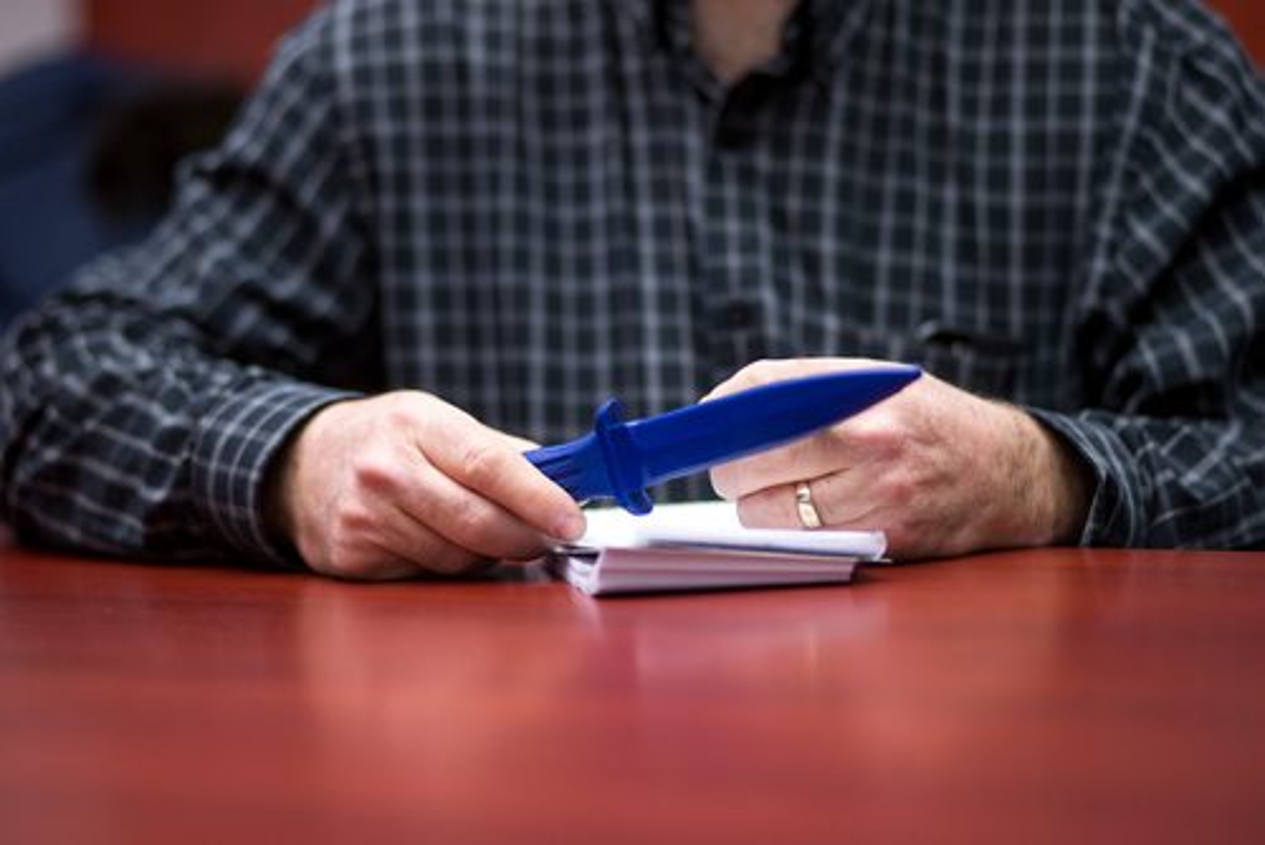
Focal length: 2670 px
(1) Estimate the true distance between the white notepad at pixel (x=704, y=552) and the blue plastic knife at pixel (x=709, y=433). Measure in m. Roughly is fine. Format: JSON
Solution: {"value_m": 0.06}
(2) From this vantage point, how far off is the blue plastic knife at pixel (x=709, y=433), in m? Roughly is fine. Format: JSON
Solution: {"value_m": 1.14}
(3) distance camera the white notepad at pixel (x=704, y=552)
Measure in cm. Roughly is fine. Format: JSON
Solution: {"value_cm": 117}
